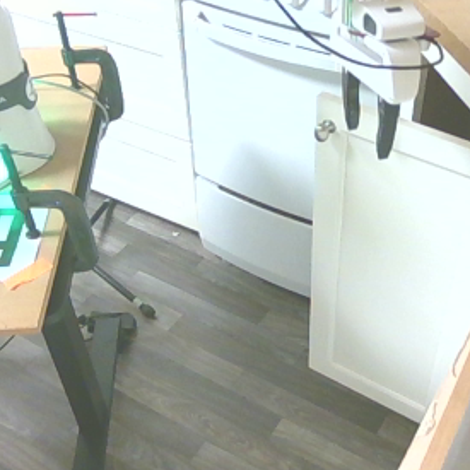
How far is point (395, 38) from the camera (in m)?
0.81
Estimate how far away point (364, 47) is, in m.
0.89
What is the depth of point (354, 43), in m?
0.91
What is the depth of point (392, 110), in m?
0.89
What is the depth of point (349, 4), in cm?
84.4
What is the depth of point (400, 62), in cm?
81.5
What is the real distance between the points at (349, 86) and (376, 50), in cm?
11.3
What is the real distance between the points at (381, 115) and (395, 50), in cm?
10.7
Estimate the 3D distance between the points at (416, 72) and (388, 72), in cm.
3.4
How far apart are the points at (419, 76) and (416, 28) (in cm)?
5.9
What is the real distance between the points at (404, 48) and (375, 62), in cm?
5.9
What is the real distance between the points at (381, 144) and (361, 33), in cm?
15.3
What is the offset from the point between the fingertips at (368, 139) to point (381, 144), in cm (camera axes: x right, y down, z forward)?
1.5, 1.0, -4.9
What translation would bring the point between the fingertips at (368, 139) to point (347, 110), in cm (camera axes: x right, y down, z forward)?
-2.9, -4.3, 1.7
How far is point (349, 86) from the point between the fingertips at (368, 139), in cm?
8.1
